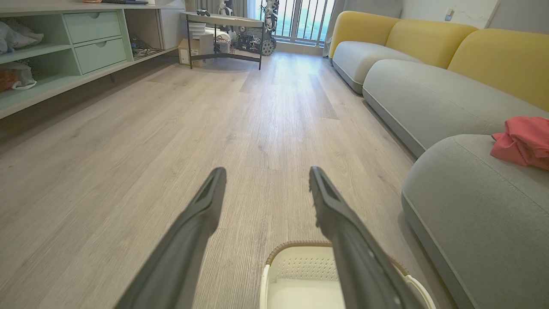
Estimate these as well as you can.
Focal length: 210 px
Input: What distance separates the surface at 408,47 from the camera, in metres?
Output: 2.09
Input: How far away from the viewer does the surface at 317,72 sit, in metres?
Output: 2.47
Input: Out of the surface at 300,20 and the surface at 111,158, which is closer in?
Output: surface at 111,158
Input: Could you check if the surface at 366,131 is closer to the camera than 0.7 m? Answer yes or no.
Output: no
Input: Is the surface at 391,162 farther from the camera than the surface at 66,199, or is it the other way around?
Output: surface at 391,162
